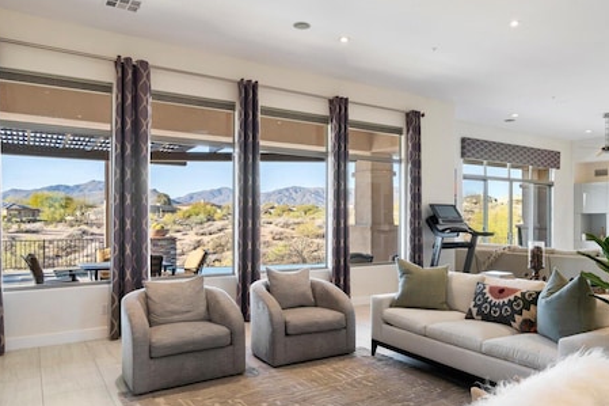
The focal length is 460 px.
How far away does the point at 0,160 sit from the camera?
195 inches

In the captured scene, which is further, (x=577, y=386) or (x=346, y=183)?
(x=346, y=183)

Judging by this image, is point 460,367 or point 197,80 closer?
point 460,367

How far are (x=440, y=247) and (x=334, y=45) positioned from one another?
12.2ft

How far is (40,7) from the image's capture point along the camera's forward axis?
483 cm

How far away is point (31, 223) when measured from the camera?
523 centimetres

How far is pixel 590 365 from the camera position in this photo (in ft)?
4.17

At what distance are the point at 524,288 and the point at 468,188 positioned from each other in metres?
6.45

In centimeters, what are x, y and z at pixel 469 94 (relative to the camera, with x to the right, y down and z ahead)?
(277, -181, 742)

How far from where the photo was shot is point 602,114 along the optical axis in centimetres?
838

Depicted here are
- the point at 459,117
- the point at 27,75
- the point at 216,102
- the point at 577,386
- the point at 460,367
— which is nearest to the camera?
the point at 577,386

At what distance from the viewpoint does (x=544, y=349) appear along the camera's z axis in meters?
2.91

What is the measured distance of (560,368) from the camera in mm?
1285

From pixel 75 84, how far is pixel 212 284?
8.88 ft

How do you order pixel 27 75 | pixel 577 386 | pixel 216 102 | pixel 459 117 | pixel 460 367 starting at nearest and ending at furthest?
pixel 577 386, pixel 460 367, pixel 27 75, pixel 216 102, pixel 459 117

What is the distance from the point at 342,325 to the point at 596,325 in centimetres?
219

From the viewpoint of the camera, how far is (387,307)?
4319 mm

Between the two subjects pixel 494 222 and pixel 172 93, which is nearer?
pixel 172 93

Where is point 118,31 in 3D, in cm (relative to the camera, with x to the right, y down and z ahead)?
(-202, -188, 535)

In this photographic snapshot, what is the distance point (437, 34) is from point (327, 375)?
3.81 meters

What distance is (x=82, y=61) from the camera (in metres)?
5.28

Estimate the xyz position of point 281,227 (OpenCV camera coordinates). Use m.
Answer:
(-0.31, 0.36, 6.72)

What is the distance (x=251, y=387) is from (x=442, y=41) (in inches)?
167
